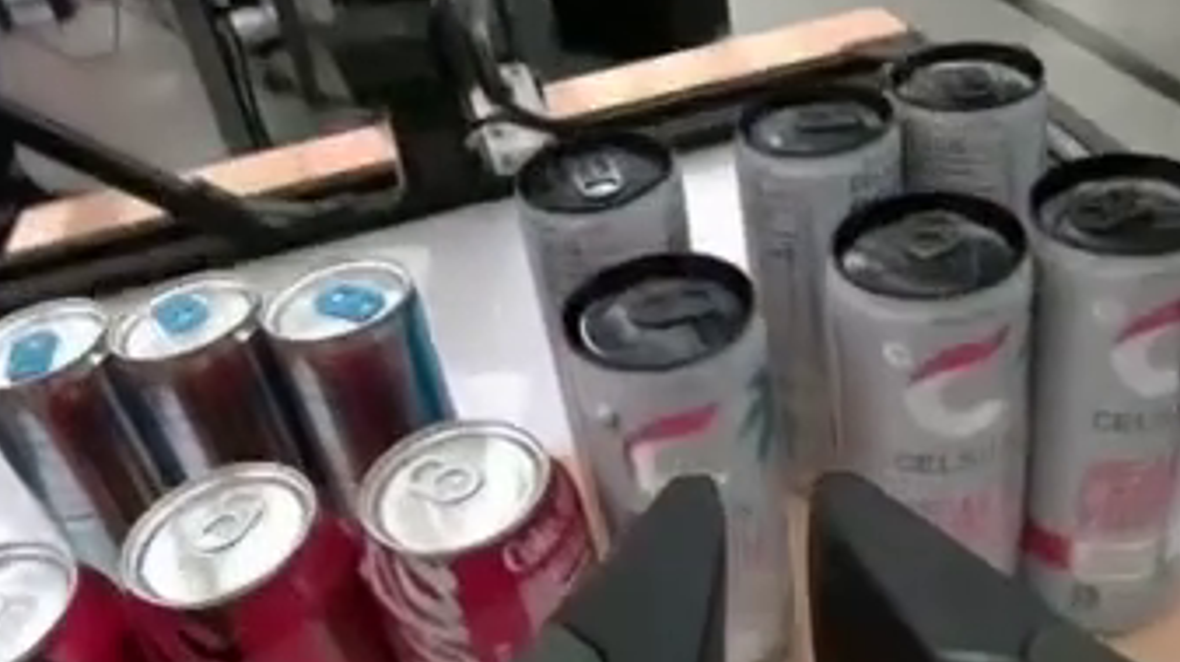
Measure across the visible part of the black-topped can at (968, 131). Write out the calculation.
Real size ≈ 4.8 cm
Endpoints: (905, 131), (1045, 131)
Size in pixels = 1045 - 905 = 140 px
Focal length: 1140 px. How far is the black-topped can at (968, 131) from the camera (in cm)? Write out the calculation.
Distance = focal length * real size / size in pixels = 1140 * 4.8 / 140 = 39.1 cm
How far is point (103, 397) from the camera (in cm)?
38.3
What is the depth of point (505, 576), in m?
0.299
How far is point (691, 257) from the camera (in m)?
0.317
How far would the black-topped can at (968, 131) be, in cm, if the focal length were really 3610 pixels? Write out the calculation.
Distance = focal length * real size / size in pixels = 3610 * 4.8 / 140 = 123.8 cm
